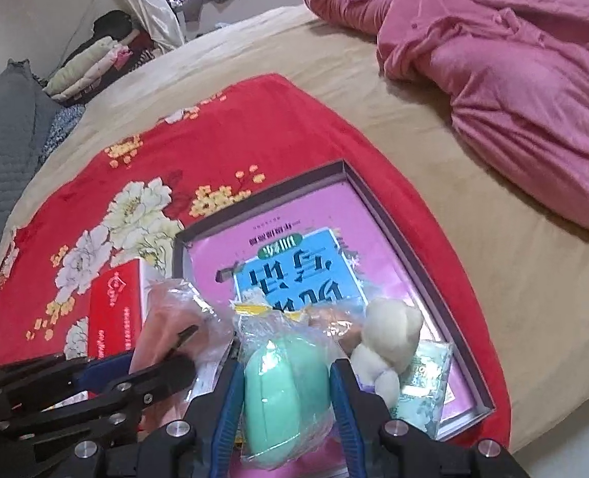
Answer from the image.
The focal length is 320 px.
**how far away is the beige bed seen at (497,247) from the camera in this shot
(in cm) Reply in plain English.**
The distance between the lens and the beige bed seen at (497,247) is 27.4 cm.

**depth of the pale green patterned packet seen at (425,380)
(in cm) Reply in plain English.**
In this image, the depth of the pale green patterned packet seen at (425,380) is roughly 19.0 cm.

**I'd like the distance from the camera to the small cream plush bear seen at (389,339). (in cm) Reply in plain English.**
Measured from the camera, the small cream plush bear seen at (389,339) is 18.0 cm away.

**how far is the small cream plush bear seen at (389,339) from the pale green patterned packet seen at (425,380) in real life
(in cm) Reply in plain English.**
Measured point to point, the pale green patterned packet seen at (425,380) and the small cream plush bear seen at (389,339) are 5.1 cm apart.

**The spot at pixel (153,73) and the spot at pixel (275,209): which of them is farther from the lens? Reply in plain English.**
Depth comparison of the spot at pixel (153,73) and the spot at pixel (275,209): the farther is the spot at pixel (153,73).

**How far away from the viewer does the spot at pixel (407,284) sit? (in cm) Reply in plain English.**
The spot at pixel (407,284) sits 27.2 cm from the camera.

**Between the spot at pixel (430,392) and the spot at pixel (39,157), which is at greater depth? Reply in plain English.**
Of the spot at pixel (430,392) and the spot at pixel (39,157), the one sitting further away is the spot at pixel (39,157).

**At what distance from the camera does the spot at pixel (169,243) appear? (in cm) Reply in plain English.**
Relative to the camera, the spot at pixel (169,243) sits at a depth of 40.6 cm.

